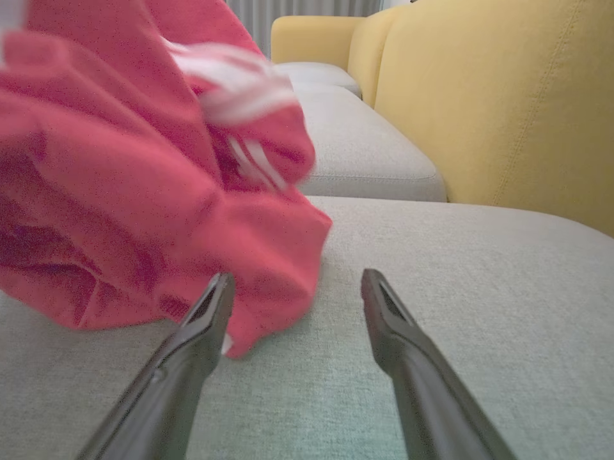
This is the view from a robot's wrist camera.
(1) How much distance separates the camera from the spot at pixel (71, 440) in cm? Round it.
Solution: ~12 cm
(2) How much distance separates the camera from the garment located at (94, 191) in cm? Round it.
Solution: ~12 cm
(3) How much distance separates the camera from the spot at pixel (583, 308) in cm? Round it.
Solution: ~22 cm
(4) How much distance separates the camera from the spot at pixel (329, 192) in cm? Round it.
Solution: ~55 cm
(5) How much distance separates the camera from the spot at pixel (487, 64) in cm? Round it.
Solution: ~54 cm
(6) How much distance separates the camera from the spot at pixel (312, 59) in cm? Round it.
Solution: ~254 cm
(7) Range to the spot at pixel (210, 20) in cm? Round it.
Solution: ~23 cm
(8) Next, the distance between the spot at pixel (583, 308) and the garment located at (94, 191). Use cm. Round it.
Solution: ~31 cm
